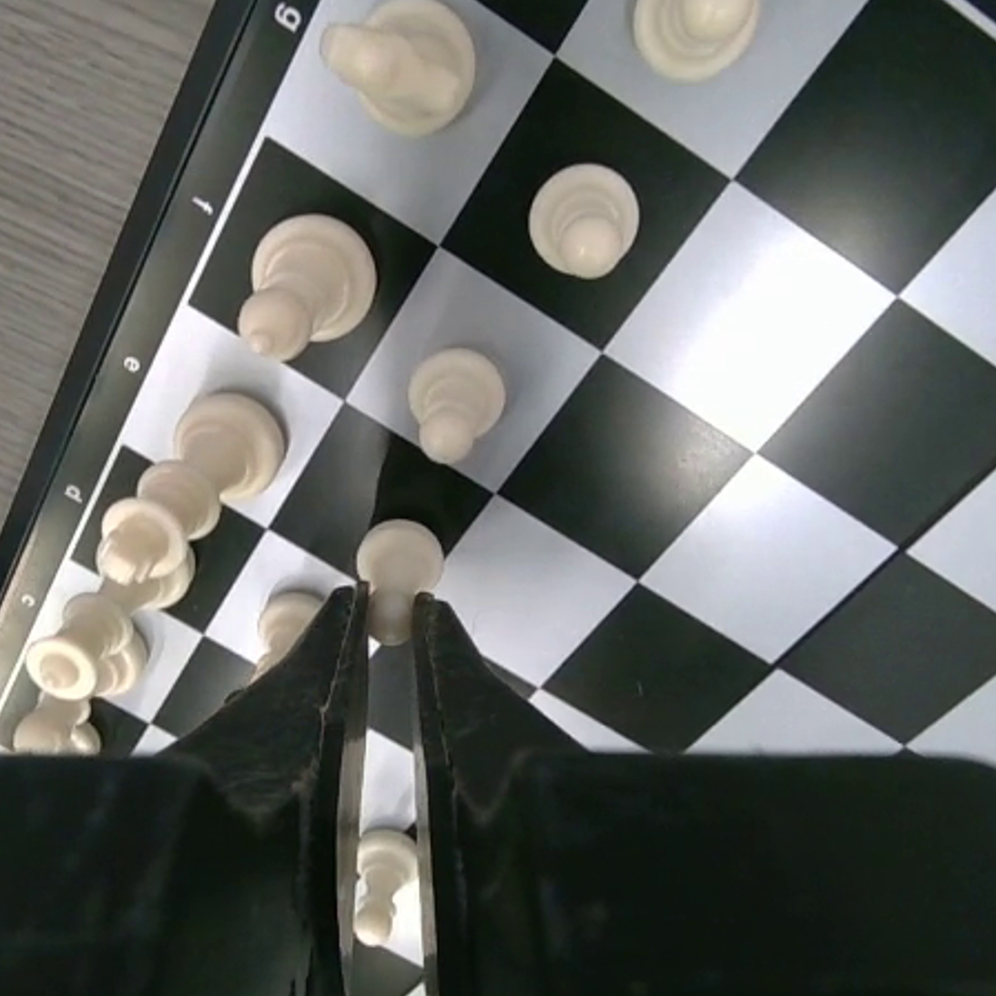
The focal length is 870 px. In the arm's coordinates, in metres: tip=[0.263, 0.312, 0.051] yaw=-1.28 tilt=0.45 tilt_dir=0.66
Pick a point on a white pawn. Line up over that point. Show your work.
White pawn: at (398, 557)
Spot straight below the gripper: (388, 616)
Error right in the picture ≈ 0.000 m
Error up in the picture ≈ 0.008 m
Picture right, in the arm's axes = (cos(yaw), sin(yaw)) = (cos(-1.28), sin(-1.28)) = (0.287, -0.958)
Picture up, in the arm's axes = (-sin(yaw), cos(yaw)) = (0.958, 0.287)
Move = error right * picture right + error up * picture up = 0.000 * (0.287, -0.958) + 0.008 * (0.958, 0.287) = (0.008, 0.002) m
Goal = tip + move = (0.263, 0.312) + (0.008, 0.002) = (0.271, 0.314) m
Distance to move = sqrt(0.008^2 + 0.002^2) = 0.008 m
Lined up to begin with (within 0.02 m)? 0.008 < 0.02, so yes
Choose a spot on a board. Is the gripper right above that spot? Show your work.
Board: at (116, 404)
Spot straight below the gripper: (388, 616)
Error right in the picture ≈ -0.054 m
Error up in the picture ≈ 0.029 m
Picture right, in the arm's axes = (cos(yaw), sin(yaw)) = (cos(-1.28), sin(-1.28)) = (0.287, -0.958)
Picture up, in the arm's axes = (-sin(yaw), cos(yaw)) = (0.958, 0.287)
Move = error right * picture right + error up * picture up = -0.054 * (0.287, -0.958) + 0.029 * (0.958, 0.287) = (0.012, 0.060) m
Goal = tip + move = (0.263, 0.312) + (0.012, 0.060) = (0.275, 0.372) m
Distance to move = sqrt(0.012^2 + 0.060^2) = 0.061 m
Lined up (within 0.02 m)? 0.061 >= 0.02, so no
